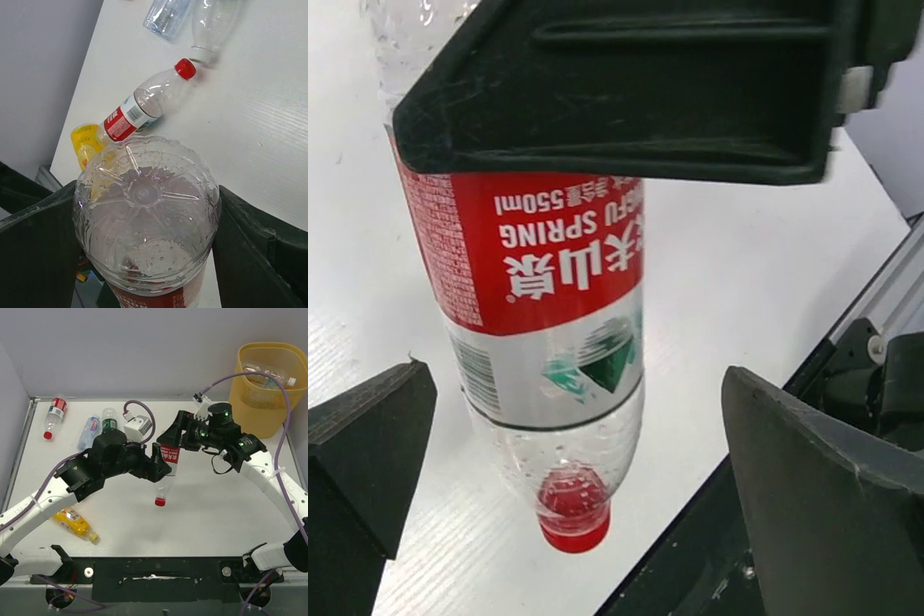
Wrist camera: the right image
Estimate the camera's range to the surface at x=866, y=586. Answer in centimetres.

Estimated at 7.1 cm.

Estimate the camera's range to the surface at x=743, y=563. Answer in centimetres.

Estimated at 46.3 cm.

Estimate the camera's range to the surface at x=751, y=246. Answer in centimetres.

Estimated at 54.1 cm.

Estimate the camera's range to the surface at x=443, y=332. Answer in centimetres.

Estimated at 39.1 cm.

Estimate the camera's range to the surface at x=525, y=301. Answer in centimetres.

Estimated at 13.8 cm.

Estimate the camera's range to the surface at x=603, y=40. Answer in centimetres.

Estimated at 9.5 cm.

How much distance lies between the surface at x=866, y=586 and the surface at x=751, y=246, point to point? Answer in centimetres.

The distance is about 49.0 cm.

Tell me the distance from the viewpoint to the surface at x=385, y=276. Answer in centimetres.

Depth: 38.0 cm.

